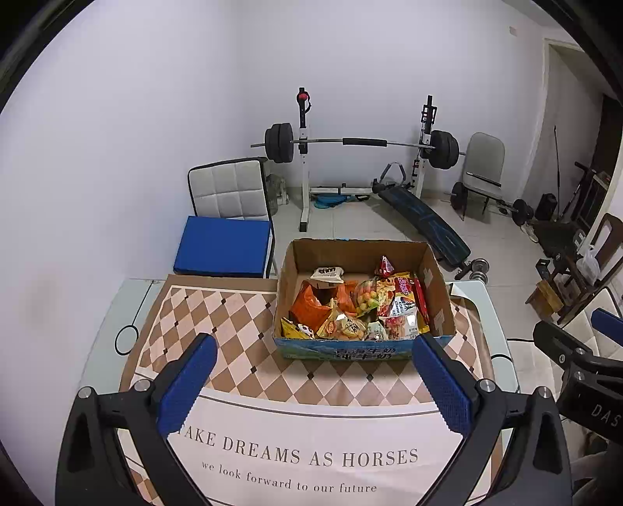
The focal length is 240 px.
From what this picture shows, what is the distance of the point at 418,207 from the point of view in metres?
1.779

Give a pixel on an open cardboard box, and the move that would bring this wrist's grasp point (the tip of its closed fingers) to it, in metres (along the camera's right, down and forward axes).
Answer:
(441, 307), offset (0.268, 0.055, 0.311)

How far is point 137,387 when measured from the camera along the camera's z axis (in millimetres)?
63

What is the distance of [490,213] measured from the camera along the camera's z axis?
2063 mm

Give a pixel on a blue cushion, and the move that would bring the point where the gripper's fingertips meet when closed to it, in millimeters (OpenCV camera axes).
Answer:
(224, 245), offset (-399, -119, 902)

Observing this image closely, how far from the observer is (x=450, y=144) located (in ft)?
4.621

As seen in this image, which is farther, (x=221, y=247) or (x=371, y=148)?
(x=371, y=148)

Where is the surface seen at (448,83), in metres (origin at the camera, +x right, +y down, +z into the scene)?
(1.149, -1.534, 1.344)

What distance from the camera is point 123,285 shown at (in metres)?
0.635

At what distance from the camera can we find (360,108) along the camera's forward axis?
164.9cm

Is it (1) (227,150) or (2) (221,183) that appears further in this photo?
(1) (227,150)

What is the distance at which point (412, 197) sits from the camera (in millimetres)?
1864

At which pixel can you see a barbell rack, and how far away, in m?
[361, 142], 1.595 m

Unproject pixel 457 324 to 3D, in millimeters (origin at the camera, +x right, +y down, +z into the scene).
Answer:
(351, 147, 494)

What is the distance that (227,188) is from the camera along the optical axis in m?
1.075

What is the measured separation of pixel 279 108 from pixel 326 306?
6.050 ft

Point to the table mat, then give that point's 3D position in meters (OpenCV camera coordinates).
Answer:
[303, 450], at (-0.016, 0.337, 0.336)

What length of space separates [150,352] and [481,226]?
257.5cm

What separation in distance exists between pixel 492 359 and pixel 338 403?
380 millimetres

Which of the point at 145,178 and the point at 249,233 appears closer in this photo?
the point at 145,178

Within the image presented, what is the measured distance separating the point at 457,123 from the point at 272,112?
5.411 feet
